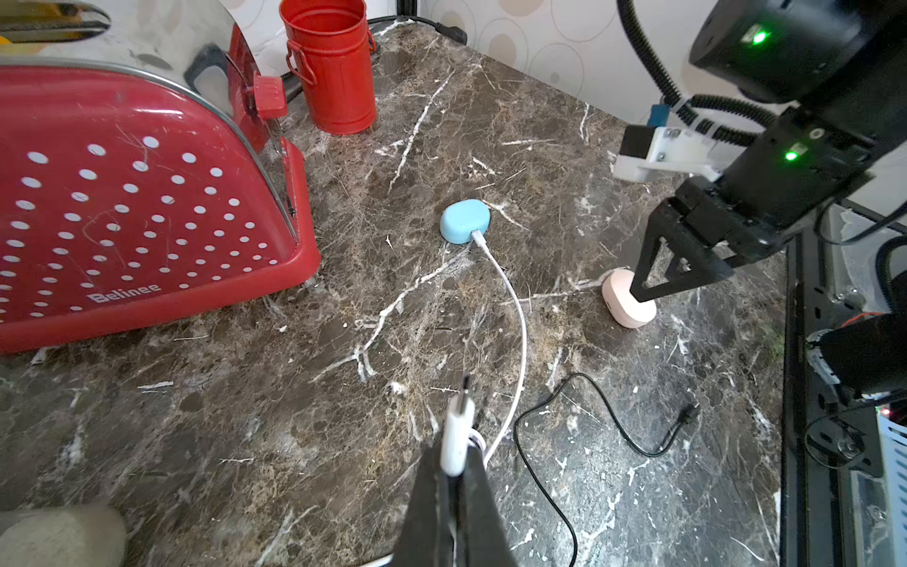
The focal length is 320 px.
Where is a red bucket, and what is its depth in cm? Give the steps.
Position in the image: (332, 42)
Edges: (292, 70), (370, 59)
Apparent size = √((370 - 292)² + (70 - 59)²) = 79 px
True size ≈ 9.2 cm
Depth = focal length · true size / apparent size = 320 · 9.2 / 79 = 37.3 cm
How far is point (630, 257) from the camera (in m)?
0.391
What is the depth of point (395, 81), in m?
0.499
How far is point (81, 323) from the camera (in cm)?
25.2
